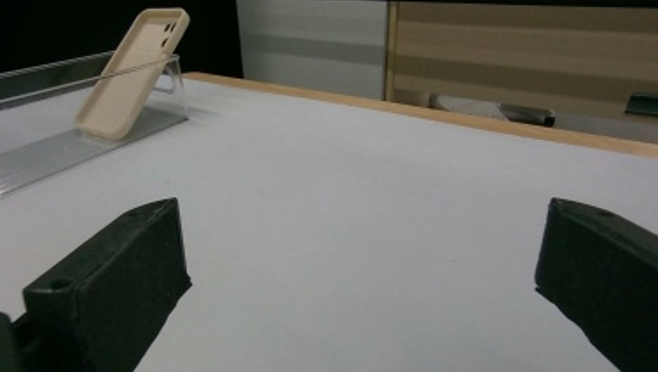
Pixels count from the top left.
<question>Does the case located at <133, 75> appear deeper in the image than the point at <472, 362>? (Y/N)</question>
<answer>Y</answer>
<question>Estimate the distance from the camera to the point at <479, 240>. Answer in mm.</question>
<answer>250 millimetres</answer>
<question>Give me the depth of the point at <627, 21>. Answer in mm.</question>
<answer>1103 millimetres</answer>
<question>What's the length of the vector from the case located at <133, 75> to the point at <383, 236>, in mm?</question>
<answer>307 millimetres</answer>
